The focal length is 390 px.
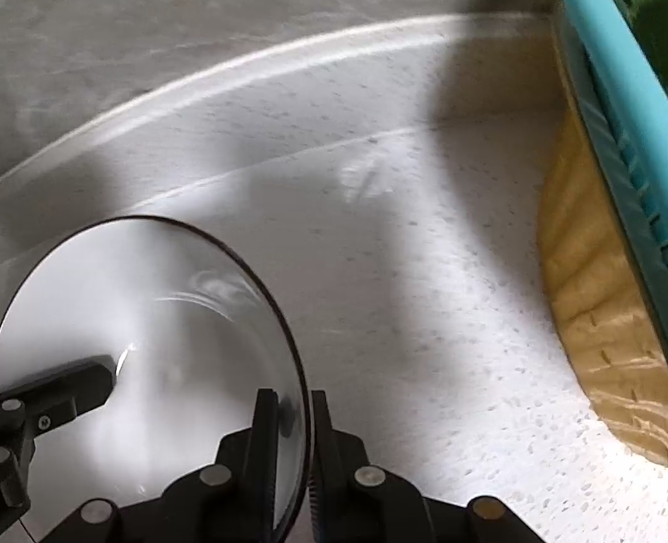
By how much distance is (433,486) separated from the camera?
13.7cm

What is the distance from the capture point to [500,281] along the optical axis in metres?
0.16

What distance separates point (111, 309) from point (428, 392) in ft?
0.43

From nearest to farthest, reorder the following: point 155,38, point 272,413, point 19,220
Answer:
point 272,413 < point 155,38 < point 19,220

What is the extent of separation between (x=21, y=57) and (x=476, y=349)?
0.24 meters

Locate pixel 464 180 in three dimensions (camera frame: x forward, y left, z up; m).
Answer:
(0.183, -0.065, 0.046)

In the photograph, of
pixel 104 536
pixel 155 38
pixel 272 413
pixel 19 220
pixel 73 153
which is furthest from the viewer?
pixel 19 220

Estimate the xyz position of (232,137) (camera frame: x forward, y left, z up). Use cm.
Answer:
(17.8, 4.8, 6.6)

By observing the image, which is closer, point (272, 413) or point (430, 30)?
point (272, 413)

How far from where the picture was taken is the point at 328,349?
6.41 inches

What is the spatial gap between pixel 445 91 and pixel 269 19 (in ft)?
0.29

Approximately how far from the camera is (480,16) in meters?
0.14

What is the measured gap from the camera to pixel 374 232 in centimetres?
17.9

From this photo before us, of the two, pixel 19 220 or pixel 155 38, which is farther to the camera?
pixel 19 220

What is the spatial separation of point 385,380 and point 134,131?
160 mm

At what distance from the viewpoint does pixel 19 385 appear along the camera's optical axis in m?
0.11

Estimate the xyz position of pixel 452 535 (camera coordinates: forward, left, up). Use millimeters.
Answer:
(61, -25, -50)

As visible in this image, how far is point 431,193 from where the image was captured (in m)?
0.18

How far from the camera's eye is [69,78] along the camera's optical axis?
0.13 meters

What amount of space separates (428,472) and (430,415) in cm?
2.4

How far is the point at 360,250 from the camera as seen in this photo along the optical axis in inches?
6.96

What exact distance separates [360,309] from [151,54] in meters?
0.15

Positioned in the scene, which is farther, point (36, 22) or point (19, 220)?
point (19, 220)
